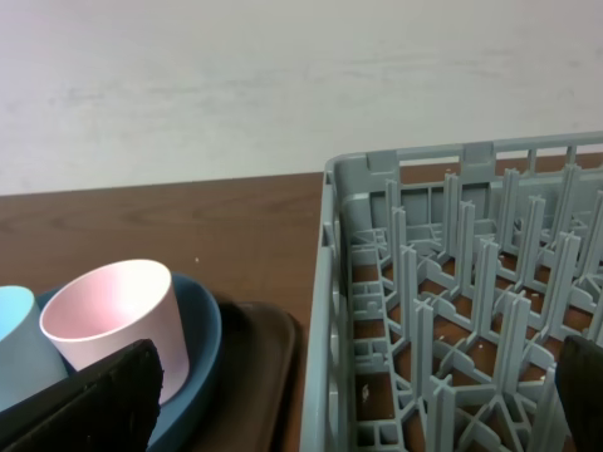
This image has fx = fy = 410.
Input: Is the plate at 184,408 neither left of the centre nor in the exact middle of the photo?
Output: no
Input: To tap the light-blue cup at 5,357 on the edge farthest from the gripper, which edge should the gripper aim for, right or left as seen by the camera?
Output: left
